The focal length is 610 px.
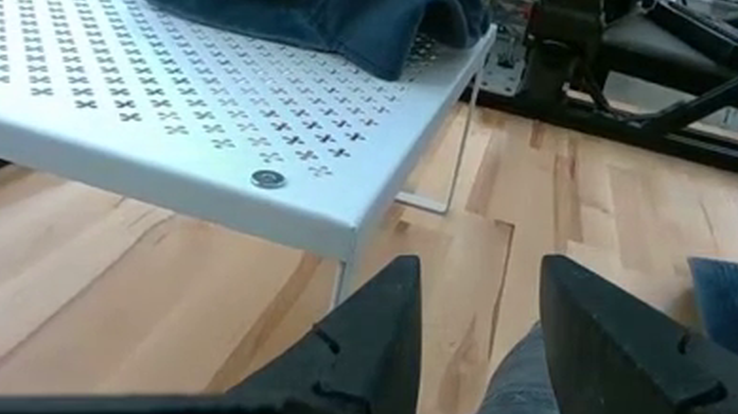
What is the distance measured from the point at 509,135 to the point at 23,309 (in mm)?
398

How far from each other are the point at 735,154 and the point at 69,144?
1.877ft

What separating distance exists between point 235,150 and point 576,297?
0.417 feet

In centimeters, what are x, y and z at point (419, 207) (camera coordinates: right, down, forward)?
(3.6, 0.0, 43.3)

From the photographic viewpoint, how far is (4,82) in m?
0.200

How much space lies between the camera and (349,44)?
29.3 centimetres

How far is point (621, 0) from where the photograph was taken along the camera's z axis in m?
0.645

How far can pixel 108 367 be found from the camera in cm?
29.3

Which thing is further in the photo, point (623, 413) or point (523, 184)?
point (523, 184)

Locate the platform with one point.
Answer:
(101,72)

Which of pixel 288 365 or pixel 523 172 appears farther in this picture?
pixel 523 172

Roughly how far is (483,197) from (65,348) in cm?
28.3

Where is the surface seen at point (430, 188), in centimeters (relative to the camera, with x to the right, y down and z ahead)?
(4.7, -1.5, 45.9)

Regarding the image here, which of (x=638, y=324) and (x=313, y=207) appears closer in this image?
(x=638, y=324)

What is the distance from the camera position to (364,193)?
0.176m

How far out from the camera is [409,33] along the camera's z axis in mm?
281

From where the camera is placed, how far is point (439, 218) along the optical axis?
1.398 feet

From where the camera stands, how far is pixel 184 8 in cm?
31.1
